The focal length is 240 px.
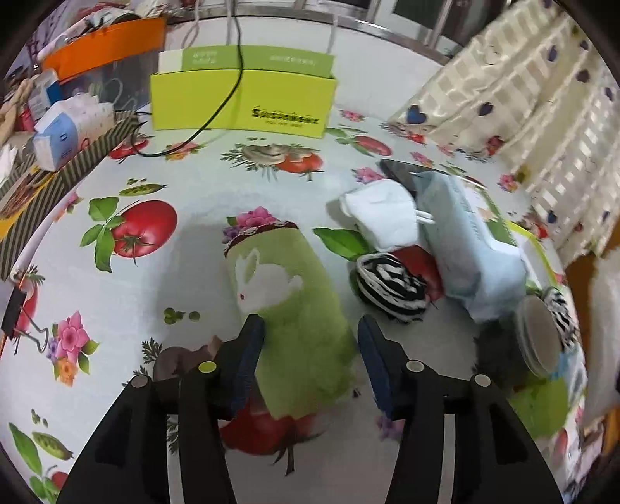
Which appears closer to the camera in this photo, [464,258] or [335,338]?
[335,338]

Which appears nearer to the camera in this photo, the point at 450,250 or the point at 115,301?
the point at 115,301

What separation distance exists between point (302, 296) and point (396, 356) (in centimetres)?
5.8

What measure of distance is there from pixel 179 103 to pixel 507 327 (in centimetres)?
45.6

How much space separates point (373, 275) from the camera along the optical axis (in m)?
0.158

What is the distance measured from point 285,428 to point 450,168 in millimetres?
505

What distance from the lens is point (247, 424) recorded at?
106mm

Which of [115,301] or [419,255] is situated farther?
[419,255]

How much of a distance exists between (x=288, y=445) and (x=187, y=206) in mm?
202

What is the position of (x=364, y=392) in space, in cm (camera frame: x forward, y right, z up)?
(13.0, 3.5, -8.3)

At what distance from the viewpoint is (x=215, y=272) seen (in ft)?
0.525

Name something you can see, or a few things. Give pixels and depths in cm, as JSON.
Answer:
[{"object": "black-and-white striped sock ball", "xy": [388, 287], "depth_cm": 15.0}, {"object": "white rabbit", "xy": [287, 295], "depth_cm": 12.2}, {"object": "folded white sock", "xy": [384, 213], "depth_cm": 17.5}, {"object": "lime box", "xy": [240, 97], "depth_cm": 26.0}]

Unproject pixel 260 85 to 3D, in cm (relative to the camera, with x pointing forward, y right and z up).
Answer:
(24.8, -6.4, 23.1)

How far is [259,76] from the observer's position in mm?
237

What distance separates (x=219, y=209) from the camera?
0.643ft

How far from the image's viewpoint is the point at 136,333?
12.0cm

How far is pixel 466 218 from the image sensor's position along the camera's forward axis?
16.7cm

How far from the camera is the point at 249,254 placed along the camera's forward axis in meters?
0.138
